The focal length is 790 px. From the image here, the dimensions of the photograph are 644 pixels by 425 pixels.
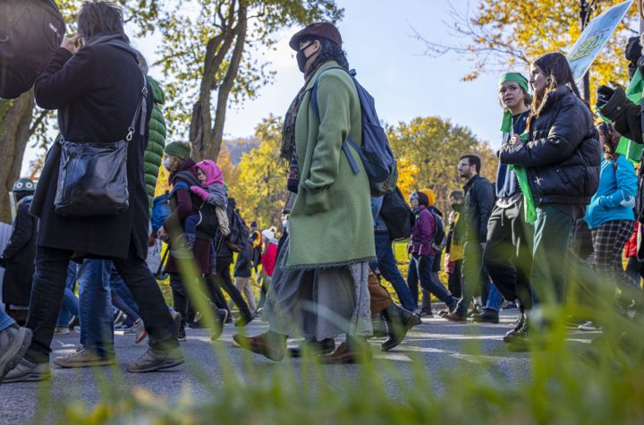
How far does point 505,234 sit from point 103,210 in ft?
10.4

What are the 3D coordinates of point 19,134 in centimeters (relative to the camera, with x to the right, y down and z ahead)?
(-624, -160, 1627)

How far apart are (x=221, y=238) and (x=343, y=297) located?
5.96 metres

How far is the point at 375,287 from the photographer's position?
5.35m

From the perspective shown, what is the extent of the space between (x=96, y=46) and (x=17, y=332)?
1.60 metres

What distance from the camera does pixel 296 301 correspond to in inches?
199

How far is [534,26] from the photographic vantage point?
66.1 ft

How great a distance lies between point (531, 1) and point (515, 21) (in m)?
0.64

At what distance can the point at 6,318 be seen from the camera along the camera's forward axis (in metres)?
3.78

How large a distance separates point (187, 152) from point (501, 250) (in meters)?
3.46

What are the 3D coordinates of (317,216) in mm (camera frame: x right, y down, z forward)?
(-25, 28, 4871)

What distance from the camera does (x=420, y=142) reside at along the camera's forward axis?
211 feet

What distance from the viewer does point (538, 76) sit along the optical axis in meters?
5.44

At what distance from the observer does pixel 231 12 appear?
21.0m

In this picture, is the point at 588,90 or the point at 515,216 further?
the point at 588,90

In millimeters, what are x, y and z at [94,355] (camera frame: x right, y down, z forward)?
(-1395, 877, 4836)

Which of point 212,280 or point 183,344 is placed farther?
point 212,280

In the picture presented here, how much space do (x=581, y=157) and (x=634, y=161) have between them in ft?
1.30

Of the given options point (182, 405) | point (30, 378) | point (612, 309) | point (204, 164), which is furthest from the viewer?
point (204, 164)

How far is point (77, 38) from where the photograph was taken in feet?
14.8

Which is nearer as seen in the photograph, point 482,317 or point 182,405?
point 182,405

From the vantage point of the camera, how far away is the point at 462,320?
9.41 m

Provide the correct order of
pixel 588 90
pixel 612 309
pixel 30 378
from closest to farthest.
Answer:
pixel 612 309 < pixel 30 378 < pixel 588 90
